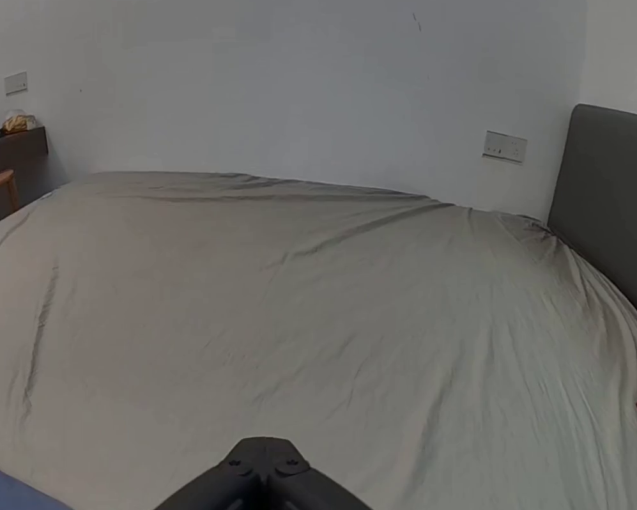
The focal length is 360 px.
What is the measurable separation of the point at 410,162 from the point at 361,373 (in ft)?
3.28

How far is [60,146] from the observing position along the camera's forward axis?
1.38m

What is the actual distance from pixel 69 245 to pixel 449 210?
121.5 cm

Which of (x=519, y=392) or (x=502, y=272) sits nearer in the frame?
(x=519, y=392)

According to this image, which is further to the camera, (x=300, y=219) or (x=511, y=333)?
(x=300, y=219)

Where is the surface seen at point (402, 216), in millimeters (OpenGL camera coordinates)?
(268, 122, -1134)

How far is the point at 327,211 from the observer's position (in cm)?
110.3

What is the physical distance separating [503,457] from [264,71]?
131.5 centimetres

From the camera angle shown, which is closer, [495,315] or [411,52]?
[495,315]

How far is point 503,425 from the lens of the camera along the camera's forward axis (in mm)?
437

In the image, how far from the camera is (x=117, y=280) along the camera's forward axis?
2.160 ft

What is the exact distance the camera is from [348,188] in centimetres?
135.0

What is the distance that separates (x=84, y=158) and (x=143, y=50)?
58.1 cm

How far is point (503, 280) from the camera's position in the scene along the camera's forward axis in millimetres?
827

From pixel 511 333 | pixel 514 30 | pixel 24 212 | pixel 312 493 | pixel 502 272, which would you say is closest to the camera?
pixel 312 493

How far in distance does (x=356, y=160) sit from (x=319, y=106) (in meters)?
0.24

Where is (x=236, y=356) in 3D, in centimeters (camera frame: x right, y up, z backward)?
(-12.0, -15.0, -51.4)

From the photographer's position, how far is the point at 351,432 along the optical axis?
0.41 m

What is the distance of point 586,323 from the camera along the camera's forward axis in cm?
69.3

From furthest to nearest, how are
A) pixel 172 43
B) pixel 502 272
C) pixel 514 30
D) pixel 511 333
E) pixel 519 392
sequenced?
pixel 172 43
pixel 514 30
pixel 502 272
pixel 511 333
pixel 519 392

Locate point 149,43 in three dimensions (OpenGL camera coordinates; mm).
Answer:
(-630, 853, -1174)

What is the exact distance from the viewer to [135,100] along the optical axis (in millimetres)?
1279

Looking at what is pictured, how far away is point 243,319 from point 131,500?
35.0 centimetres
